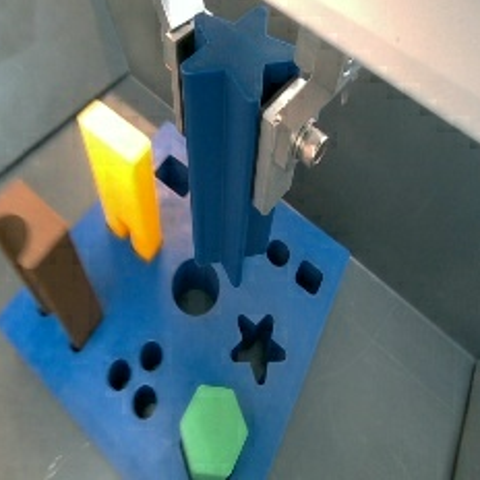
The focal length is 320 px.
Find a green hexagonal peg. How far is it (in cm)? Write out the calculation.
Pixel: (214, 427)
Endpoints: (181, 432), (247, 432)
Span in pixels = 247 - 181 = 66 px
Actual span ≈ 4.0 cm
Distance from the camera = focal length * actual span / span in pixels = 320 * 4.0 / 66 = 19.4 cm
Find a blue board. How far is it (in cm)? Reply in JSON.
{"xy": [137, 301], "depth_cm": 28.0}
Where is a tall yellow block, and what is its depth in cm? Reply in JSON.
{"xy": [118, 156], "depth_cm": 22.2}
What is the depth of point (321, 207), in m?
0.375
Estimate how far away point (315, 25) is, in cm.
7.5
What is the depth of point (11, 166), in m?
0.400
